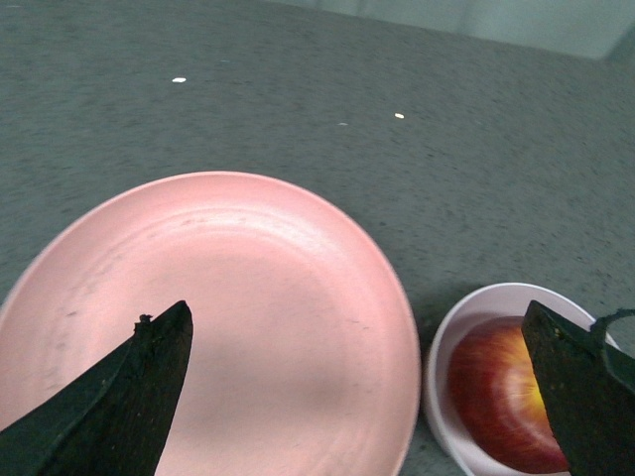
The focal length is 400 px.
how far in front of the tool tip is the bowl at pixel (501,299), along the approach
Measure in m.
About 0.116m, forward only.

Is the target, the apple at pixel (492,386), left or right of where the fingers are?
Easy: right.

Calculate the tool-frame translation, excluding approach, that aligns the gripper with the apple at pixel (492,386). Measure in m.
Shift 0.075m right and 0.088m down.

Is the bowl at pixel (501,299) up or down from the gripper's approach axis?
You'd move down.

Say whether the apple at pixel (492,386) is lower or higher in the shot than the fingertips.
In the shot, the apple at pixel (492,386) appears lower than the fingertips.

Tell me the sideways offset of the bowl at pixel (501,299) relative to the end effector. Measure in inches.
It's 4.1in right.

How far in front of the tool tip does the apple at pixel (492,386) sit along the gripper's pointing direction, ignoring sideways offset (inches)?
About 2.0in.

